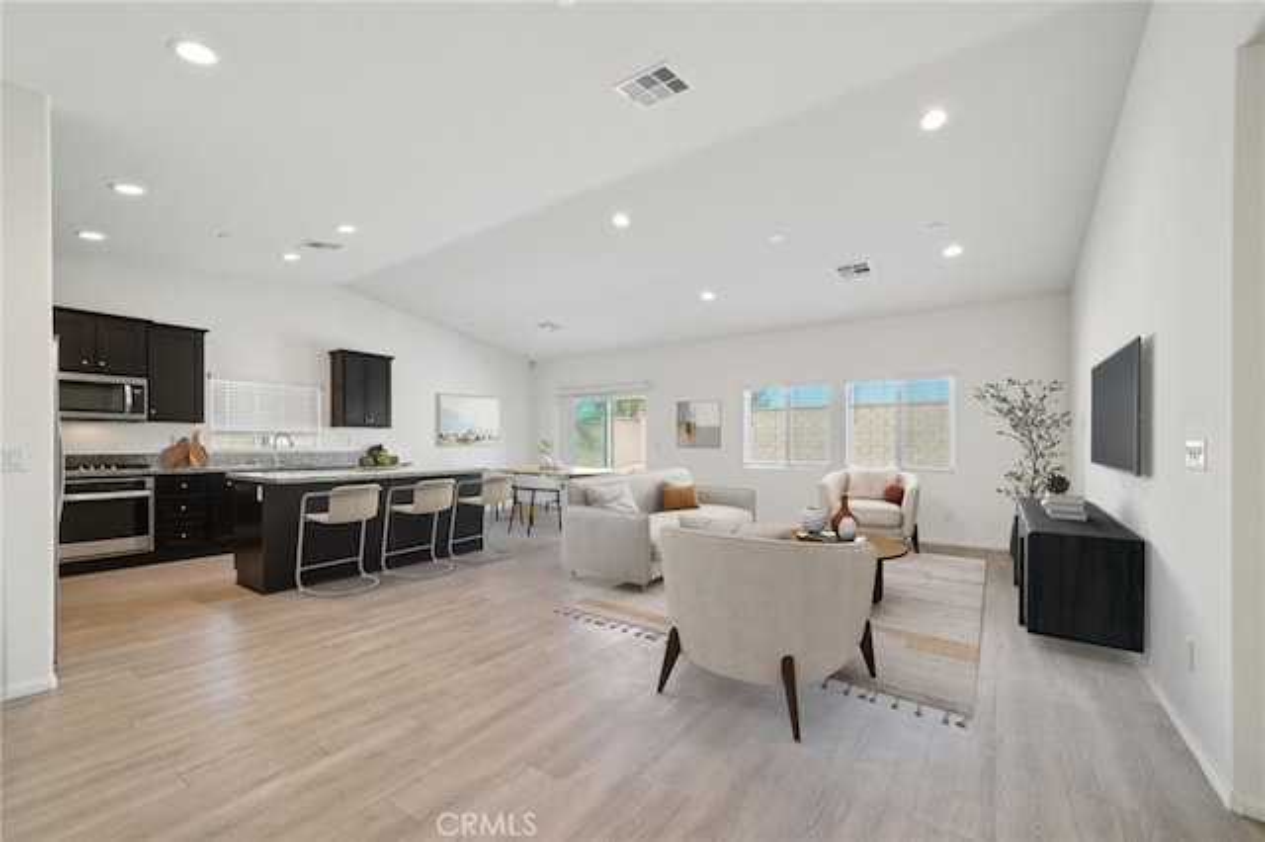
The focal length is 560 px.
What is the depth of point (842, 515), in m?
4.090
